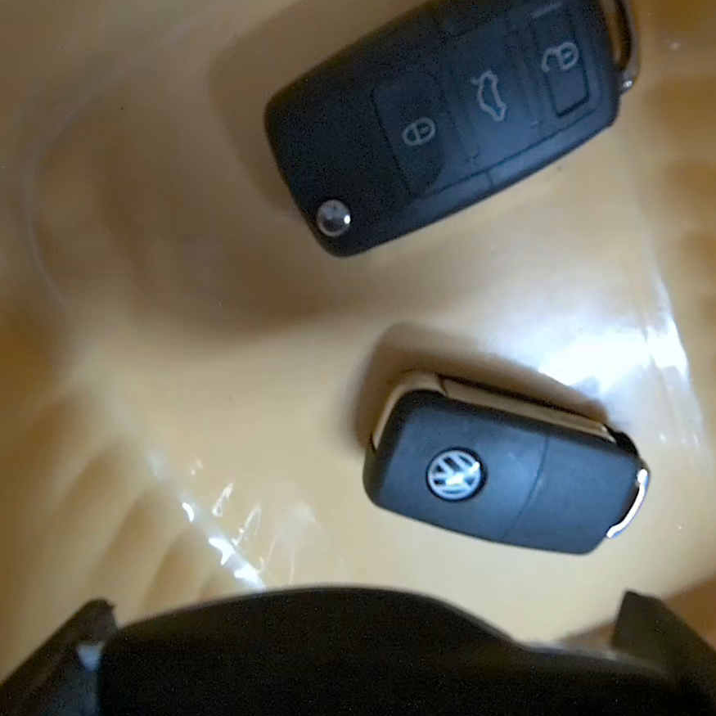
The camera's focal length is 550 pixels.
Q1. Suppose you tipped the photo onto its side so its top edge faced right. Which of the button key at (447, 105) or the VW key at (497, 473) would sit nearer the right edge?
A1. the button key

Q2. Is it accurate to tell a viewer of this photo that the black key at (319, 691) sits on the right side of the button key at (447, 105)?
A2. no

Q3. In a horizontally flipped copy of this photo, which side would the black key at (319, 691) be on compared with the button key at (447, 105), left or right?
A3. right

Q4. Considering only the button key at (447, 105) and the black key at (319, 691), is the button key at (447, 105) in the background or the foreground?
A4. the background

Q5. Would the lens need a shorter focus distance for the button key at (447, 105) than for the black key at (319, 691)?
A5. no

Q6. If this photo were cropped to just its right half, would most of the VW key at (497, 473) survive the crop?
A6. yes

